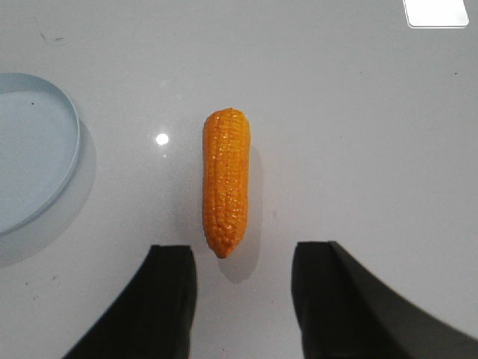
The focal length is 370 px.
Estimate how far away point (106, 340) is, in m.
0.077
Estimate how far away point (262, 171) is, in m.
0.356
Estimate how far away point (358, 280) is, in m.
0.091
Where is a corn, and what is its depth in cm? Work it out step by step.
Pixel: (225, 182)
Edges: (226, 108), (226, 258)
Span in the image = 258 - 108 = 150 px
Real span ≈ 13.4 cm
Distance = focal length × real span / span in the image = 370 × 13.4 / 150 = 33.1 cm
